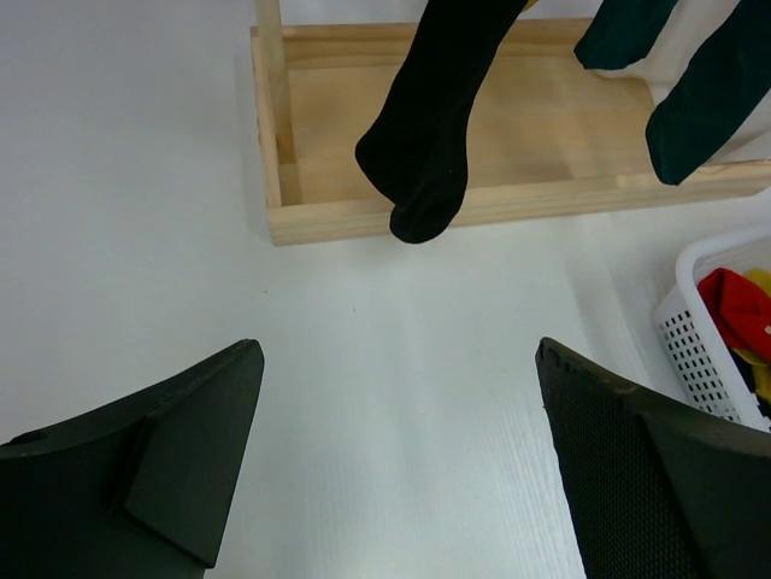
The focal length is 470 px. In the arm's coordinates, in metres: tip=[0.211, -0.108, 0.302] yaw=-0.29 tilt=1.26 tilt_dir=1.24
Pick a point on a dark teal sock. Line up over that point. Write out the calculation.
Dark teal sock: pixel (724, 83)
Where the gripper would land: (356, 435)
Gap right in the image ≈ 0.240 m
Gap up in the image ≈ 0.220 m
Image right, in the arm's axes = (cos(yaw), sin(yaw)) = (cos(-0.29), sin(-0.29)) = (0.958, -0.286)
Image up, in the arm's axes = (-sin(yaw), cos(yaw)) = (0.286, 0.958)
Move = gap right × image right + gap up × image up = 0.240 × (0.958, -0.286) + 0.220 × (0.286, 0.958) = (0.293, 0.142) m
Goal = tip + move = (0.211, -0.108) + (0.293, 0.142) = (0.504, 0.034) m
Length of the move = √(0.293² + 0.142²) = 0.326 m
Lined up before moving (within 0.02 m)? 0.326 ≥ 0.02, so no
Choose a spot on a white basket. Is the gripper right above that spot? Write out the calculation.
White basket: pixel (705, 346)
Where the gripper would land: (356, 435)
Gap right in the image ≈ 0.273 m
Gap up in the image ≈ 0.064 m
Image right, in the arm's axes = (cos(yaw), sin(yaw)) = (cos(-0.29), sin(-0.29)) = (0.958, -0.286)
Image up, in the arm's axes = (-sin(yaw), cos(yaw)) = (0.286, 0.958)
Move = gap right × image right + gap up × image up = 0.273 × (0.958, -0.286) + 0.064 × (0.286, 0.958) = (0.280, -0.017) m
Goal = tip + move = (0.211, -0.108) + (0.280, -0.017) = (0.491, -0.125) m
Length of the move = √(0.280² + (-0.017)²) = 0.281 m
Lined up (within 0.02 m)? 0.281 ≥ 0.02, so no
